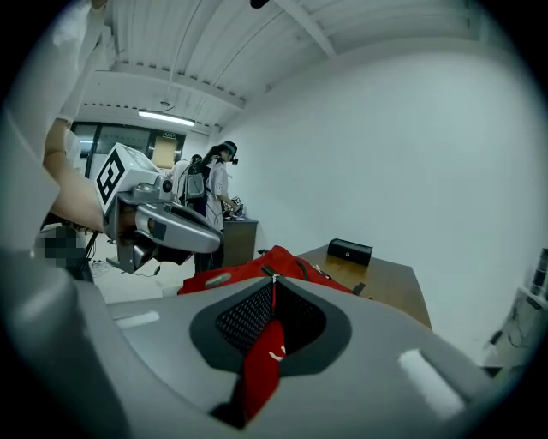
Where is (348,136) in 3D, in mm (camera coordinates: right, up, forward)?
(568, 606, 817)

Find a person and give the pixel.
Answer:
(214, 185)

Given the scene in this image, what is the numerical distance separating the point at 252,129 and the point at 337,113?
1406 millimetres

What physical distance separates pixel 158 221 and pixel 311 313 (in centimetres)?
15.3

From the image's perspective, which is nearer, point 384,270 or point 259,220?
point 384,270

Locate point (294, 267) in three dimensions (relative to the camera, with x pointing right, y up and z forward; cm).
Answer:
(4.0, -10.7, 25.4)

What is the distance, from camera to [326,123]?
37.14 inches

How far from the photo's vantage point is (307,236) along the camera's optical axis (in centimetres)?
108.8

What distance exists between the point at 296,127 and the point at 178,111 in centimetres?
331.5

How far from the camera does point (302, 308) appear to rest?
0.07 metres

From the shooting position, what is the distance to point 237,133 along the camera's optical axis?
7.223ft

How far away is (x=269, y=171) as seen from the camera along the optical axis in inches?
58.28

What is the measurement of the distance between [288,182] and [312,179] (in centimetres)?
27.5

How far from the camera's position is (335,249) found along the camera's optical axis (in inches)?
27.57

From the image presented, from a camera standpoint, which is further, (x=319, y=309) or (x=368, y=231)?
(x=368, y=231)

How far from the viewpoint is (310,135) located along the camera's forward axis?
1.07 meters

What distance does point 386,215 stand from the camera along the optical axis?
0.65 m

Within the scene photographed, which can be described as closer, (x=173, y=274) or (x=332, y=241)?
(x=332, y=241)
